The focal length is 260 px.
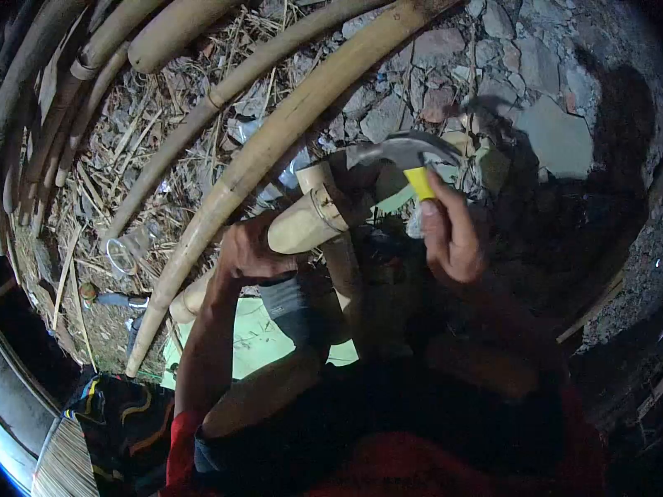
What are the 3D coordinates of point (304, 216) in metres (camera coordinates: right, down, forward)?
(-0.035, -0.041, 0.328)

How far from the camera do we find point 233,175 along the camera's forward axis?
1.185 ft

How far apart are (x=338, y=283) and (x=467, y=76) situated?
44.1 centimetres

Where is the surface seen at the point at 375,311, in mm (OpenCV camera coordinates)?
(93, 133, 521)

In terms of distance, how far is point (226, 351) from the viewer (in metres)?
0.333

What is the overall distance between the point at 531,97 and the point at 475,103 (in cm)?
13.8

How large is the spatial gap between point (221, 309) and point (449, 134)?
444mm

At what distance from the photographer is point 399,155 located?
22.2cm

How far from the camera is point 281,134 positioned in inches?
13.01

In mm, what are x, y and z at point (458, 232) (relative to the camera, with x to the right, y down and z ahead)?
(125, -16, 228)

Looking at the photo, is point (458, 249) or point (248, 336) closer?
point (458, 249)

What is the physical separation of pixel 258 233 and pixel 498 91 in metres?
0.460

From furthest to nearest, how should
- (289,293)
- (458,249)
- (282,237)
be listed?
1. (289,293)
2. (282,237)
3. (458,249)

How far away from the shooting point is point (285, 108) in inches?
12.44

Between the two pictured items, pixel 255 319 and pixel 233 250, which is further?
pixel 255 319

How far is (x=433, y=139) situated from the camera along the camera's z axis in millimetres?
201

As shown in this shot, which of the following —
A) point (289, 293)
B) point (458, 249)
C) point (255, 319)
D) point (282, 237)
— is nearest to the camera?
point (458, 249)

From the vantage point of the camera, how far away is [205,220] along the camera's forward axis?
0.405 metres

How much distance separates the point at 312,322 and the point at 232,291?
22.3cm

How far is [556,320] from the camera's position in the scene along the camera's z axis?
515mm

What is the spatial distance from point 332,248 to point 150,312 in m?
0.544

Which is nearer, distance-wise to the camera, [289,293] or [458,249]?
[458,249]

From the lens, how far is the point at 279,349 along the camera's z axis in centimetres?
65.3
